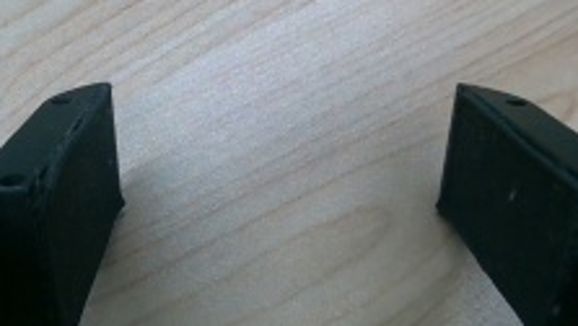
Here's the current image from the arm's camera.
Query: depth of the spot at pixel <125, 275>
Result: 0.098 m.
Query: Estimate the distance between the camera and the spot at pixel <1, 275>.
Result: 0.066 m.
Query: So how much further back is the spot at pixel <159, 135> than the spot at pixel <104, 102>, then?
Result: 0.022 m.
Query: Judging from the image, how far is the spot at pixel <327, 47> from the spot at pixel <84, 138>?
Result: 0.061 m.
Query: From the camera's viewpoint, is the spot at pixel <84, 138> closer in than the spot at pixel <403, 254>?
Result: Yes.
